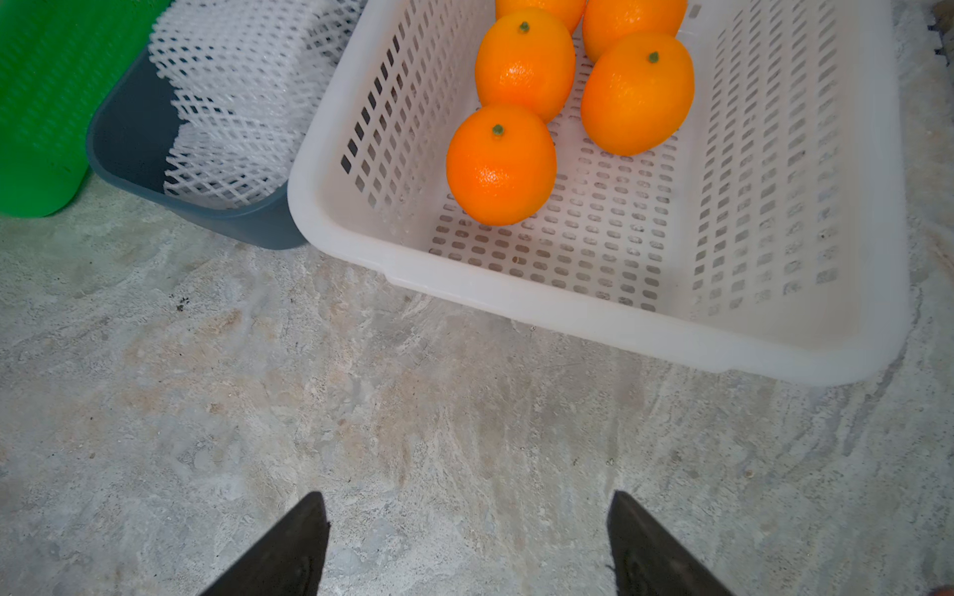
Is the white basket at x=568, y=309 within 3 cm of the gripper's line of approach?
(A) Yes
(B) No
B
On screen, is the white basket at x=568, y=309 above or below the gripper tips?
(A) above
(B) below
A
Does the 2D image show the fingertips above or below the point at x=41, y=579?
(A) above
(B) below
A
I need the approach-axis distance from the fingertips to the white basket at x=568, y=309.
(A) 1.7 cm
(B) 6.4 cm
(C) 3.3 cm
B
